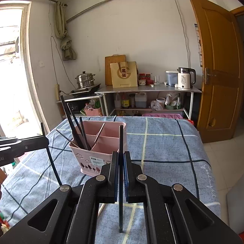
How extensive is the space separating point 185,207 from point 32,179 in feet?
1.539

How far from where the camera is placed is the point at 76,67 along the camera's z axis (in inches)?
64.32

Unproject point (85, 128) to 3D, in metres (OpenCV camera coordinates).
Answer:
(-0.115, 0.019, 0.353)

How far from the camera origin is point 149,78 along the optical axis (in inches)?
57.50

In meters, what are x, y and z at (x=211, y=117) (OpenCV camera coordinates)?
(1.101, -0.070, 1.113)

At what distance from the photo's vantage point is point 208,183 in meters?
0.217

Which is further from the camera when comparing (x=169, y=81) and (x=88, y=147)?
(x=169, y=81)

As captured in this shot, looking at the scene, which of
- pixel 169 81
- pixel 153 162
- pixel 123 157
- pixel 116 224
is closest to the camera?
pixel 123 157

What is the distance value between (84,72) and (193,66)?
60.22 inches

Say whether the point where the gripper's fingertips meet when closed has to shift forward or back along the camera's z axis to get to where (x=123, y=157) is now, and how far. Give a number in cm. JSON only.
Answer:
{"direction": "back", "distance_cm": 2.0}

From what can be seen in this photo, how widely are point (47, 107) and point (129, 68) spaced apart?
3.819 ft

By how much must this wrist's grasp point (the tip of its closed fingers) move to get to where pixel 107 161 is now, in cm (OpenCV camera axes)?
(-3.2, 5.1, 13.2)

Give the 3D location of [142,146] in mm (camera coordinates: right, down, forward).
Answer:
(73, 89, 411)

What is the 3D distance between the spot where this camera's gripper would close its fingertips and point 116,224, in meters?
0.191

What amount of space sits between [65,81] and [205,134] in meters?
2.150

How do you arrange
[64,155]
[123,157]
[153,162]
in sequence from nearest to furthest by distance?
[123,157] < [153,162] < [64,155]

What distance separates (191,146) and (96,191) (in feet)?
1.340

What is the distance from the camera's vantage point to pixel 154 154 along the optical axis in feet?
1.201

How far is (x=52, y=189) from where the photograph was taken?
0.871 ft

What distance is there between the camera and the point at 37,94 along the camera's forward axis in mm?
1123

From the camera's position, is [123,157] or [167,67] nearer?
[123,157]

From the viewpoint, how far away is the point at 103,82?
65.81 inches

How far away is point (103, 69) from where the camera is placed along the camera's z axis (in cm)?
158.4

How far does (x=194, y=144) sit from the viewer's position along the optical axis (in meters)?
0.371

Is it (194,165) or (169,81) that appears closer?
(194,165)

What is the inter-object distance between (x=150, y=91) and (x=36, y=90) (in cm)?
134.5

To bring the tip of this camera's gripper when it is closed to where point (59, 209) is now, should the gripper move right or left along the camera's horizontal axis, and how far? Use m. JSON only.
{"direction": "left", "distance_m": 0.034}
